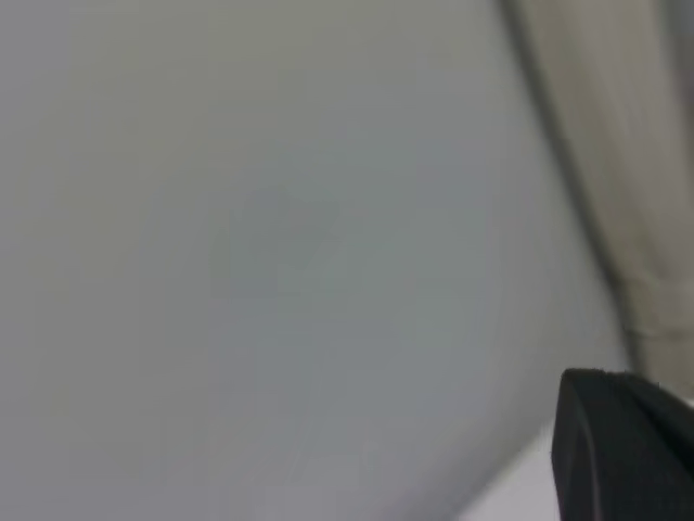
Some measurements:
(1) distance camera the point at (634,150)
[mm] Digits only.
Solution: 1203
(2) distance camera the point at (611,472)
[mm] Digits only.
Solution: 86
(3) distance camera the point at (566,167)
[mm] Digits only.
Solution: 1196
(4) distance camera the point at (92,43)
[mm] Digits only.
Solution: 653
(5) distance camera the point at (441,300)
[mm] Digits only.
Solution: 977
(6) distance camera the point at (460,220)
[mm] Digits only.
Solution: 1001
